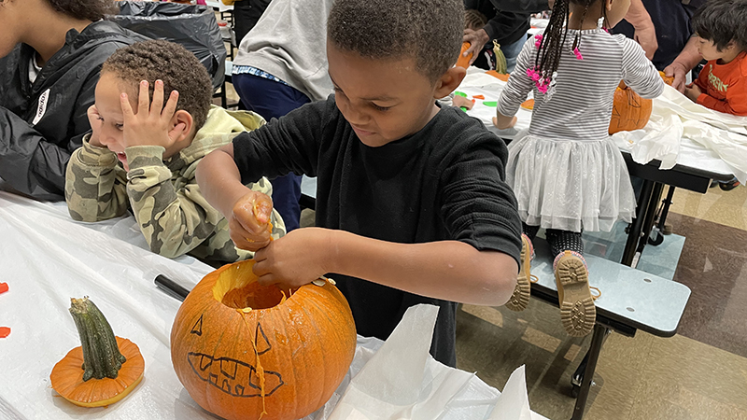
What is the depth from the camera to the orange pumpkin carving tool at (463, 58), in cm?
274.5
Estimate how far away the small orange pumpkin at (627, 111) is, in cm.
213.7
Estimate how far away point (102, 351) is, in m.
0.781
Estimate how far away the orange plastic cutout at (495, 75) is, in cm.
290.6
